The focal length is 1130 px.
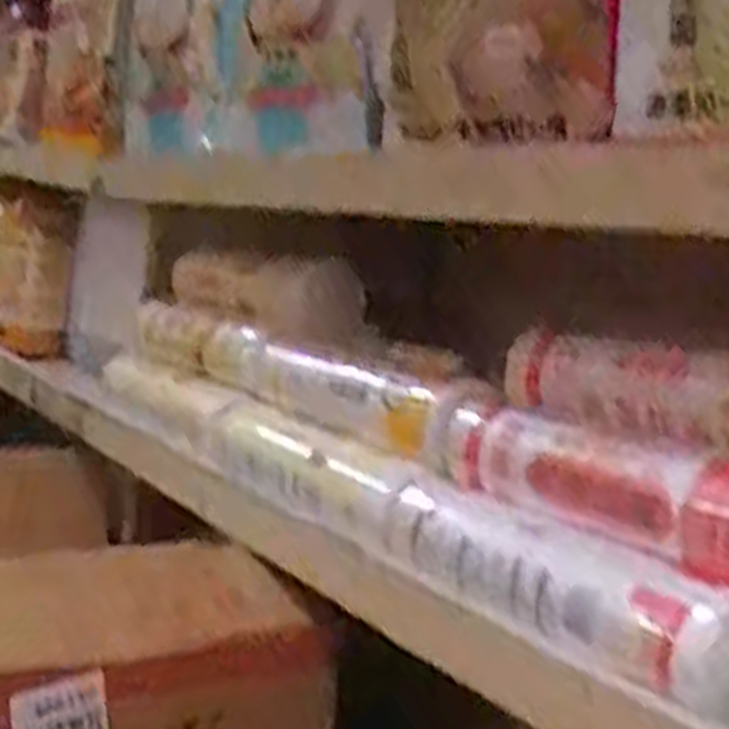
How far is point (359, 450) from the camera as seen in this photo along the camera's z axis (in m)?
0.765

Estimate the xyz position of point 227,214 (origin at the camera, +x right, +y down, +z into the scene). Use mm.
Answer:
(-114, -125, 926)

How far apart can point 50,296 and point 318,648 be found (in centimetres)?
88.9

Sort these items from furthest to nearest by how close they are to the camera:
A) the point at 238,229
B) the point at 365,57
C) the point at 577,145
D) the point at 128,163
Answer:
the point at 128,163 → the point at 238,229 → the point at 365,57 → the point at 577,145

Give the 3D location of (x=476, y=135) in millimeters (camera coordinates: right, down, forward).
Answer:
(64, -131, 644)

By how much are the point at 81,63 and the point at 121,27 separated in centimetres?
8.8

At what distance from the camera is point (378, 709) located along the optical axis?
817 mm

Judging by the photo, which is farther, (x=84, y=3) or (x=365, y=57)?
(x=84, y=3)

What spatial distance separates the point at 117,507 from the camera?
1.159m

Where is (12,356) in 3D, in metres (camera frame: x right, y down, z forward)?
(-0.414, -0.009, 1.304)

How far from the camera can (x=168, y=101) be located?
99.9 cm

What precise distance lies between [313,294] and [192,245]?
117 mm

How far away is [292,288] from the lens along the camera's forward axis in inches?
39.91

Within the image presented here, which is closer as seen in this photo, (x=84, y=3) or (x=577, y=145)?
(x=577, y=145)

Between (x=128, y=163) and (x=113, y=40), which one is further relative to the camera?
(x=113, y=40)

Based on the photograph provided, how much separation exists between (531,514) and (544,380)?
0.091 m

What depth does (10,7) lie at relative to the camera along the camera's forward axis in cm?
150.9

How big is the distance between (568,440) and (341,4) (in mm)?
321

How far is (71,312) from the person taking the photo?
1665 mm

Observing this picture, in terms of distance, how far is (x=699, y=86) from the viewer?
0.515 meters

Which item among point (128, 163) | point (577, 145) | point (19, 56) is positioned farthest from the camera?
point (19, 56)

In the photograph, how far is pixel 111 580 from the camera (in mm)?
841

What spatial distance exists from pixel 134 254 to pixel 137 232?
3.99 inches
